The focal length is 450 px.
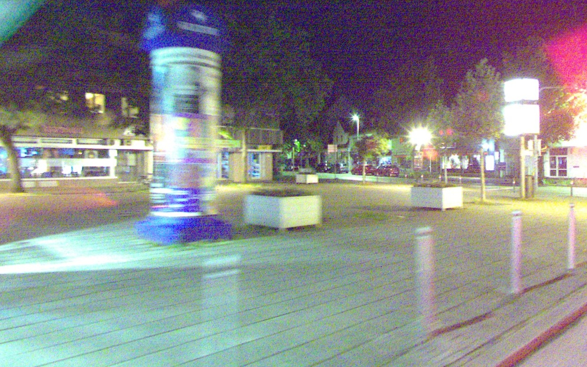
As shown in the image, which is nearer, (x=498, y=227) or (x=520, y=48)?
(x=498, y=227)

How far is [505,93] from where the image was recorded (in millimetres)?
16989

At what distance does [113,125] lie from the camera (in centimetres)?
2538

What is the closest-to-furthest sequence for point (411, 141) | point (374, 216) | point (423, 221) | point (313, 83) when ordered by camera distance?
point (423, 221)
point (374, 216)
point (313, 83)
point (411, 141)

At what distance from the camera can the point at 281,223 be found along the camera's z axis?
9.56 m

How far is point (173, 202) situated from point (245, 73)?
67.1 ft

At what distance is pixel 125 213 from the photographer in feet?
40.6

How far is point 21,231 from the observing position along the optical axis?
9.00 meters

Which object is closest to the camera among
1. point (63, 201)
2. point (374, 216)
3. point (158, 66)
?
point (158, 66)

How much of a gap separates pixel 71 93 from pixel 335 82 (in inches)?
593

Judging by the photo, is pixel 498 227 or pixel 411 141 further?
pixel 411 141

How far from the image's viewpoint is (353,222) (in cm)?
1091

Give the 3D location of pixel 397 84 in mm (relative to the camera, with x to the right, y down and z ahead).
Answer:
(12554, -11622, 54761)

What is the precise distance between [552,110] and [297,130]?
22.0 meters

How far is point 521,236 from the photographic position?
9.28 metres

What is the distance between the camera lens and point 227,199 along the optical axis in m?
18.0

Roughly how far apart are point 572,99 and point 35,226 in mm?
39071

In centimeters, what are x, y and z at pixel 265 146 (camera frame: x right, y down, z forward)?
(-247, -313, 3883)

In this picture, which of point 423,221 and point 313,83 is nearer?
point 423,221

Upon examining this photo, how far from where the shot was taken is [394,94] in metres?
53.1

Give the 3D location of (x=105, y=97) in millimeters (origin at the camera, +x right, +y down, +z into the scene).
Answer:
(-12537, -5537, 29139)

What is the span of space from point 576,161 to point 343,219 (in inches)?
1632

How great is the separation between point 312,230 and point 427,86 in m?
44.8
